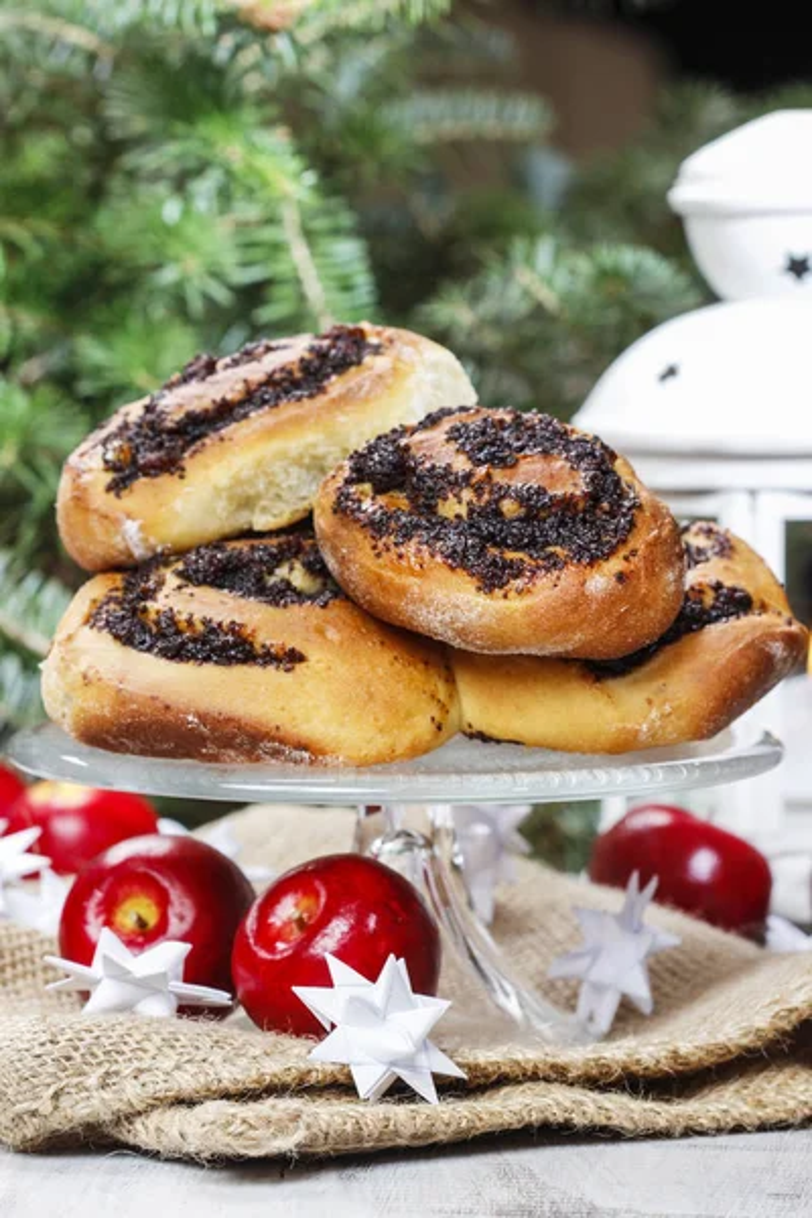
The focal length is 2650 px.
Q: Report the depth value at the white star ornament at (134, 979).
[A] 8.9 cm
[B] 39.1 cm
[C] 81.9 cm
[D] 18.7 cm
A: C
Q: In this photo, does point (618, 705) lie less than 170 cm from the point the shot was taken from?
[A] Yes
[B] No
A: A
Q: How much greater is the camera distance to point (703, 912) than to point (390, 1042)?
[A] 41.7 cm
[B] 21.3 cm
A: B
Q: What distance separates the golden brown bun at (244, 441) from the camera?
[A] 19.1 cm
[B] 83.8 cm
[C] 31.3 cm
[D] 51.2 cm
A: B
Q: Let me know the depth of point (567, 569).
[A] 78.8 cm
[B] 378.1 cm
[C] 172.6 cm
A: A
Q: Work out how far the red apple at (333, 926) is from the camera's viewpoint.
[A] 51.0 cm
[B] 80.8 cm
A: B
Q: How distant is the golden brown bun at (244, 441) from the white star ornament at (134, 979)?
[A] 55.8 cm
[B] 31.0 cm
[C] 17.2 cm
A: C
